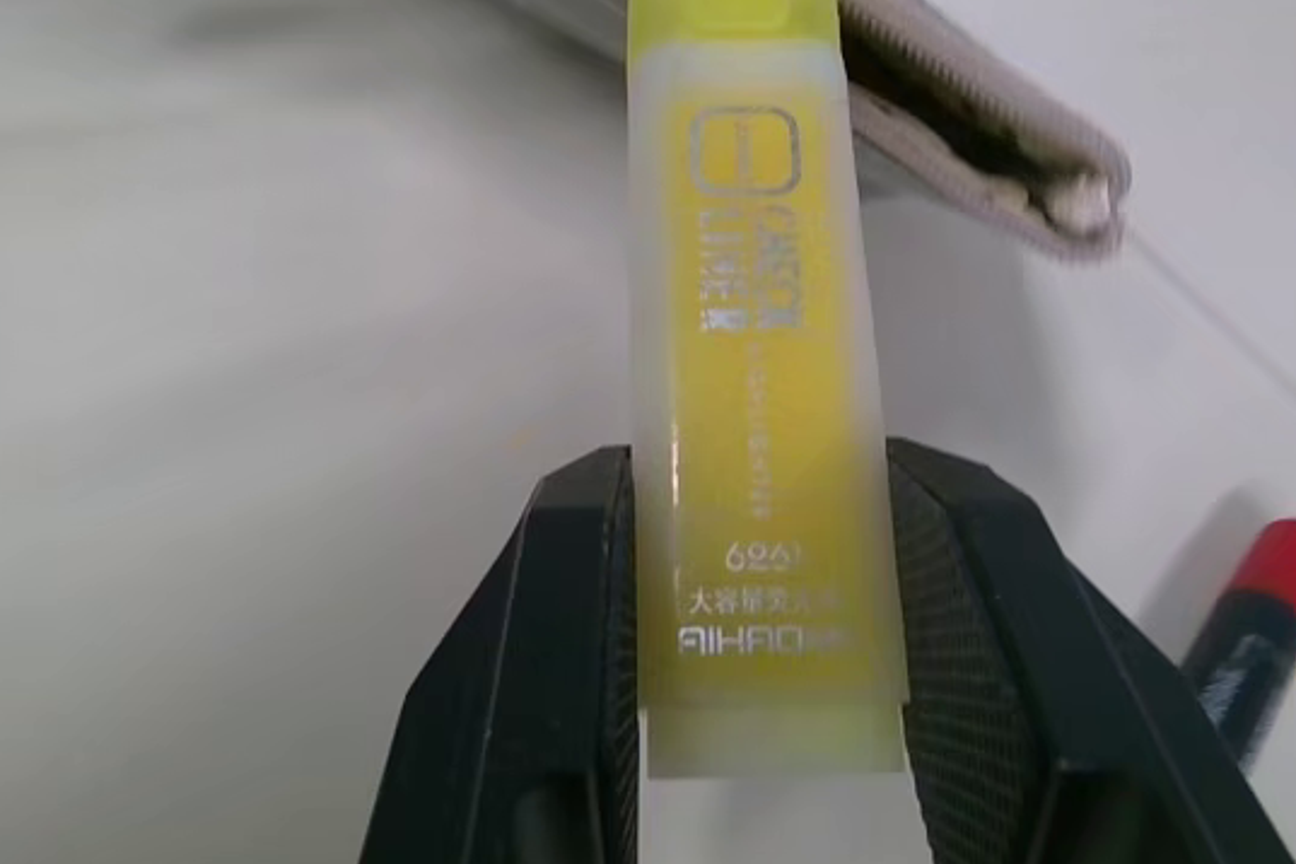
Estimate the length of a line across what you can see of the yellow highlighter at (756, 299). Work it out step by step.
Physical size: about 2.3 cm
Edge pixels: (636, 303), (868, 297)
Apparent size = sqrt((868 - 636)^2 + (303 - 297)^2) = 232 px
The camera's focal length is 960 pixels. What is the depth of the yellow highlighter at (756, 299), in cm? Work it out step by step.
Distance from the camera = focal length * physical size / apparent size = 960 * 2.3 / 232 = 9.5 cm
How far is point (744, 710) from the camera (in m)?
0.081
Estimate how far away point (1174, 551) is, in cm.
21.1
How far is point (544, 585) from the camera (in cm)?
7.0
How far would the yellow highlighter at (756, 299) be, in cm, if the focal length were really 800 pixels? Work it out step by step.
Distance from the camera = focal length * physical size / apparent size = 800 * 2.3 / 232 = 7.9 cm
